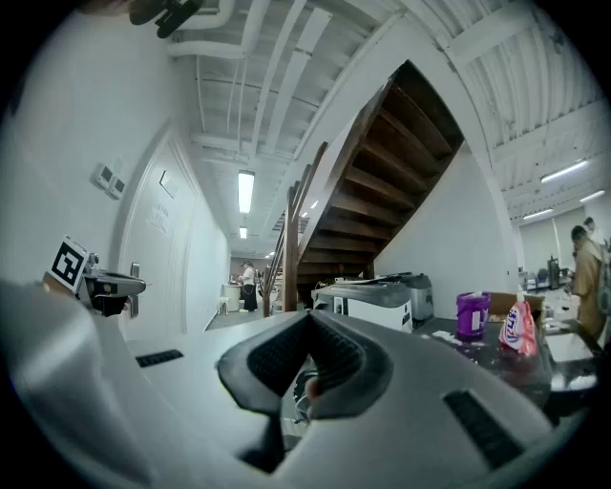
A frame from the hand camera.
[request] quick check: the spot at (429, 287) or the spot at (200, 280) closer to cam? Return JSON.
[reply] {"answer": "spot at (429, 287)"}
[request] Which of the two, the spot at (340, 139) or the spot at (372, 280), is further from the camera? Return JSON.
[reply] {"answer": "spot at (340, 139)"}
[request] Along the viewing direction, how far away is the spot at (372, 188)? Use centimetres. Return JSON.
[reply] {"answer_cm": 120.8}
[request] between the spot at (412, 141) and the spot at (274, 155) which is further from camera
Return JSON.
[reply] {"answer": "spot at (274, 155)"}
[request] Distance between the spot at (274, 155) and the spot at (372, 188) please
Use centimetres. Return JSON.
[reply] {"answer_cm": 103.2}
